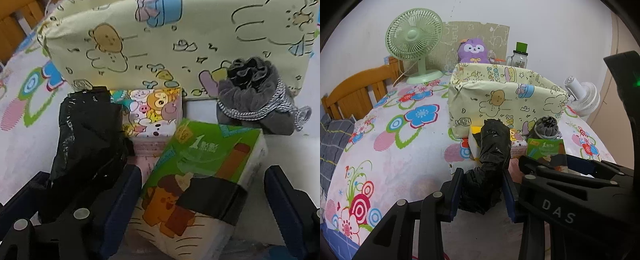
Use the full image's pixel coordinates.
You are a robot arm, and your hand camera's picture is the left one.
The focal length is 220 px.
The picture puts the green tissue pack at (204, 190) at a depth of 96 millimeters.
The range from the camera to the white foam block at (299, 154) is 115 millimeters.
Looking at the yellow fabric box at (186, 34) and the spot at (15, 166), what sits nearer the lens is the yellow fabric box at (186, 34).
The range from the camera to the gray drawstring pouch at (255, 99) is 114 millimeters.
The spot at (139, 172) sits 115 millimeters from the camera.
